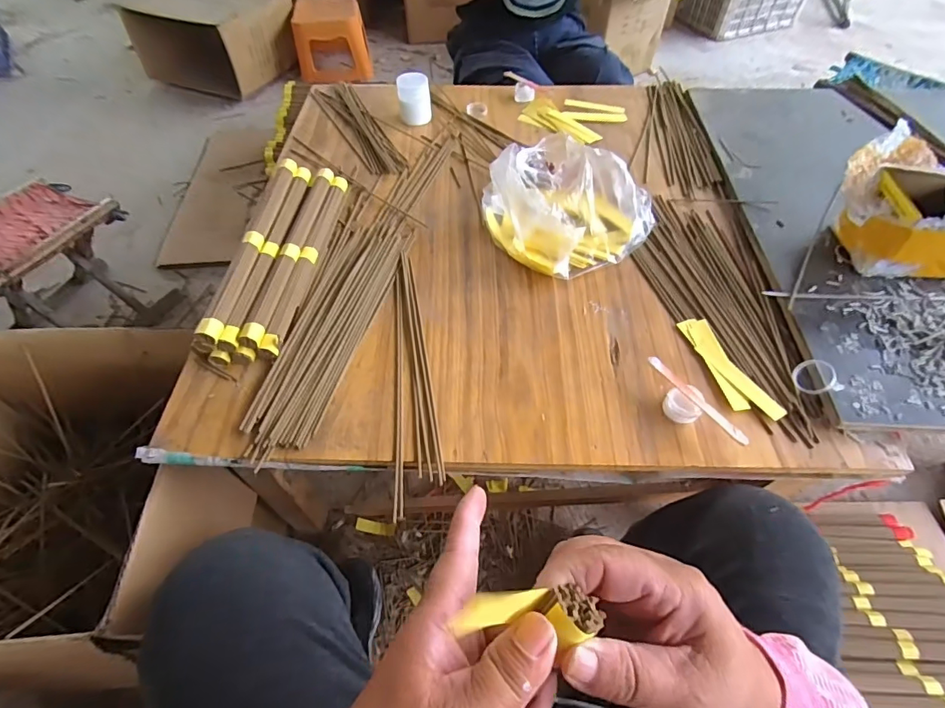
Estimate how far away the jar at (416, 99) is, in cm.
80.6
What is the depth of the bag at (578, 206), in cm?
63.1
